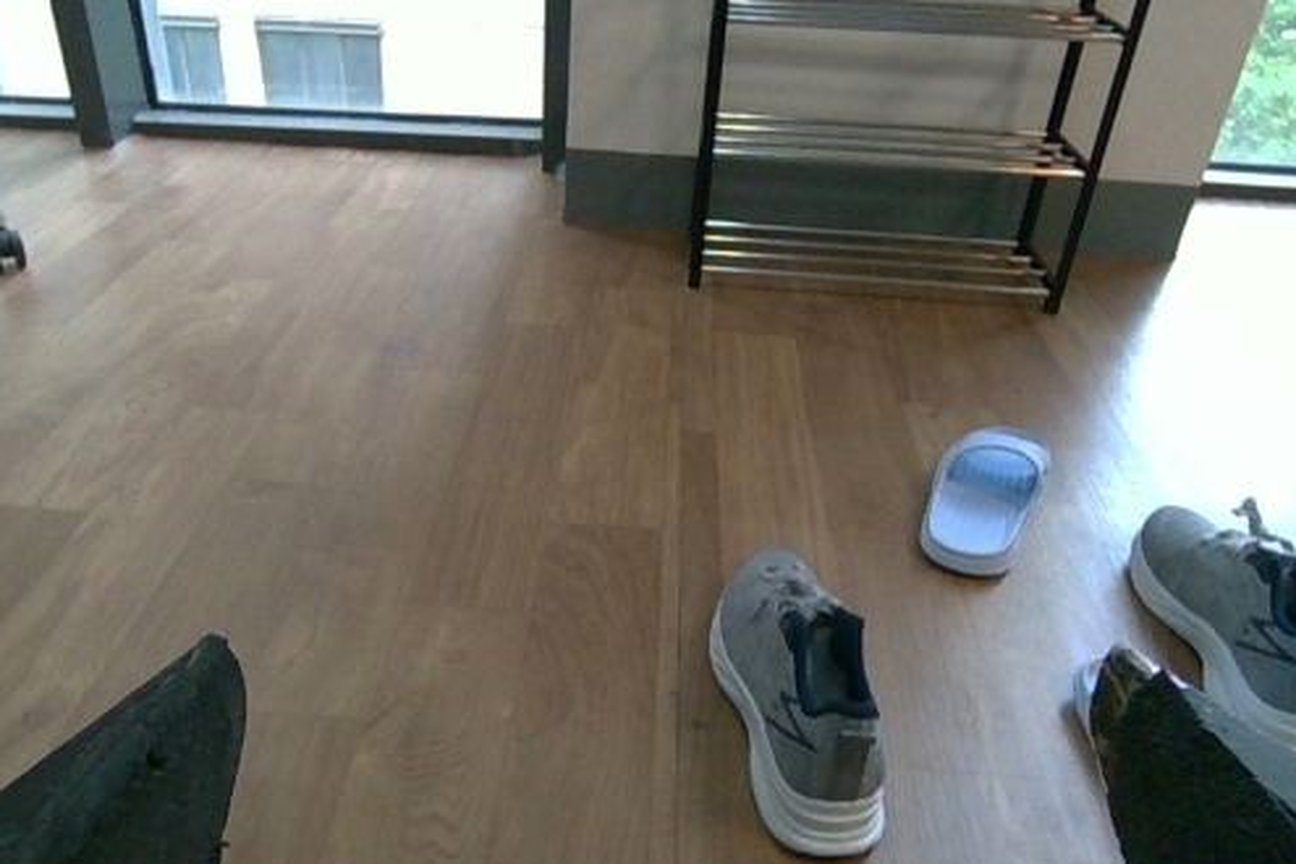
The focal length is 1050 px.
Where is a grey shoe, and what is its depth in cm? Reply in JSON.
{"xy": [789, 668], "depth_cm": 67.9}
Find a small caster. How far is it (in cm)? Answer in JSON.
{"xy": [3, 244], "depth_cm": 147.3}
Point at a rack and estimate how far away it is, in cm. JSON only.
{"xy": [726, 244], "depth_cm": 153.5}
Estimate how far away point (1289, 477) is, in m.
1.040
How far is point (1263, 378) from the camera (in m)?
1.215
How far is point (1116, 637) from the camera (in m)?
0.841
